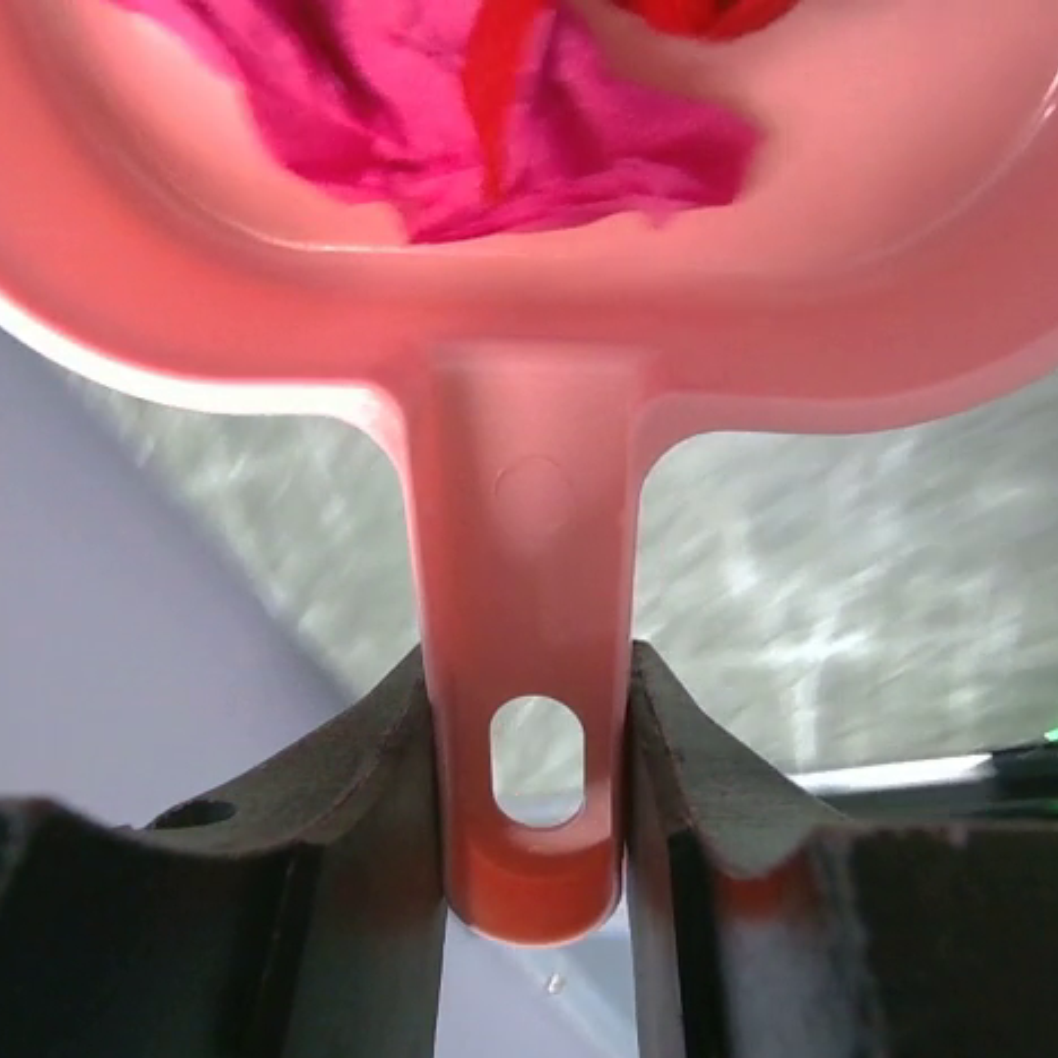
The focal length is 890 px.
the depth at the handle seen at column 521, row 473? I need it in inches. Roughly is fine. roughly 4 inches
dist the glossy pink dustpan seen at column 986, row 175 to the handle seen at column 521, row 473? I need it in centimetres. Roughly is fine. roughly 7 centimetres
